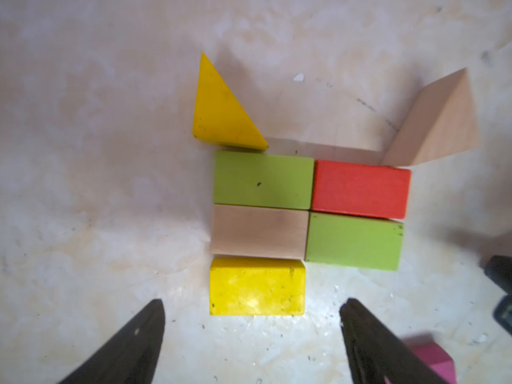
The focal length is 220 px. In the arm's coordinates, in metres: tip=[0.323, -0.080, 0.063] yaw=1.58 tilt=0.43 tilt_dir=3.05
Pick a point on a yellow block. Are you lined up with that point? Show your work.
Yellow block: pixel (256, 285)
Where the gripper would land: (249, 273)
Error right in the picture ≈ 0.005 m
Error up in the picture ≈ -0.008 m
Picture right, in the arm's axes = (cos(yaw), sin(yaw)) = (cos(1.58), sin(1.58)) = (-0.009, 1.000)
Picture up, in the arm's axes = (-sin(yaw), cos(yaw)) = (-1.000, -0.009)
Move = error right * picture right + error up * picture up = 0.005 * (-0.009, 1.000) + (-0.008) * (-1.000, -0.009) = (0.008, 0.005) m
Target = tip + move = (0.323, -0.080) + (0.008, 0.005) = (0.331, -0.075) m
Length of the move = sqrt(0.008^2 + 0.005^2) = 0.009 m
Lined up (within 0.02 m)? 0.009 < 0.02, so yes
